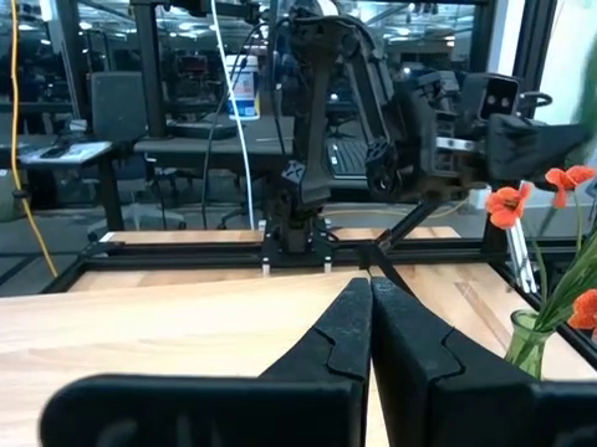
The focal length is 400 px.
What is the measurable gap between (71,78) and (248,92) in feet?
9.095

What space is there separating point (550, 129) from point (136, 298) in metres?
0.381

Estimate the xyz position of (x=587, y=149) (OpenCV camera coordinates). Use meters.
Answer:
(0.233, -0.060, 0.309)

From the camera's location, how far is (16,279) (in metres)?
2.530

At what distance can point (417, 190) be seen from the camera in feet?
1.553

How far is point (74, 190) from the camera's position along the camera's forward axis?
11.969 ft

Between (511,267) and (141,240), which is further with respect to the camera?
(141,240)

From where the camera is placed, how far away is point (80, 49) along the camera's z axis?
340.3 centimetres

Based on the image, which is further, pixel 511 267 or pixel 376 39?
pixel 511 267

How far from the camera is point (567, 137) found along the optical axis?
32.0 cm

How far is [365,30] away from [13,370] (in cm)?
49.2

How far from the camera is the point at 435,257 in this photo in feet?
2.424

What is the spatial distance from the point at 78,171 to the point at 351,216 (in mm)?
1725

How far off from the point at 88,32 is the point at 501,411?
4072mm

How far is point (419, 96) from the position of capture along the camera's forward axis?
450 mm

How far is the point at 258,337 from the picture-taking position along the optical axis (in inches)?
11.64

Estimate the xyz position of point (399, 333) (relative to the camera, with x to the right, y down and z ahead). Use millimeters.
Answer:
(19, 20, 72)

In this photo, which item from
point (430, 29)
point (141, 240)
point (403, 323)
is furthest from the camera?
point (430, 29)

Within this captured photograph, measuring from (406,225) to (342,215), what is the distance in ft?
0.993

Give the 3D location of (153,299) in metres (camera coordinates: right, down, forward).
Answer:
(-0.122, 0.065, 0.345)

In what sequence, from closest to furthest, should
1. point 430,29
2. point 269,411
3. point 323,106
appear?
point 269,411
point 323,106
point 430,29

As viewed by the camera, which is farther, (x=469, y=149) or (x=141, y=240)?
(x=141, y=240)

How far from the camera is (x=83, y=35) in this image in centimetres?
338.0
